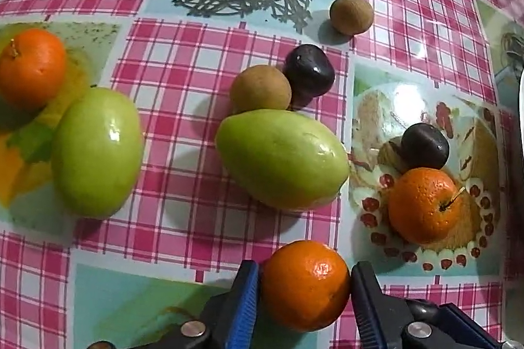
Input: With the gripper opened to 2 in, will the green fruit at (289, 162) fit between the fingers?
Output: yes
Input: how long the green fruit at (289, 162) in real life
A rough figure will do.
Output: approximately 2 in
